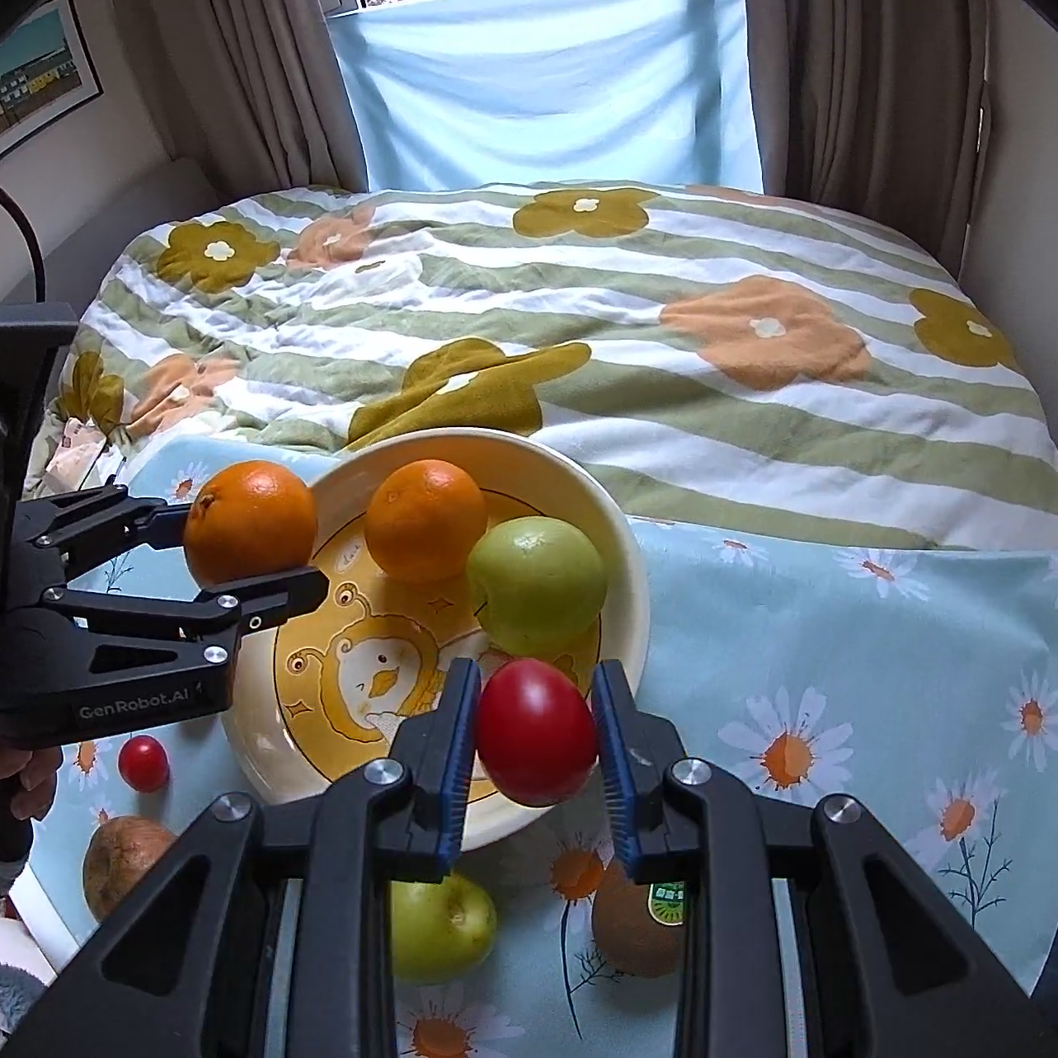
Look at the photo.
(1) Suppose the frame gets spun around a half turn. Would the kiwi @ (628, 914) then be to the left or right of the mandarin @ (427, 516)?
Options: left | right
Solution: left
(2) Explaining to a person looking back at the camera: is the kiwi on their left or right relative to the mandarin @ (427, 516)?
Options: left | right
Solution: left
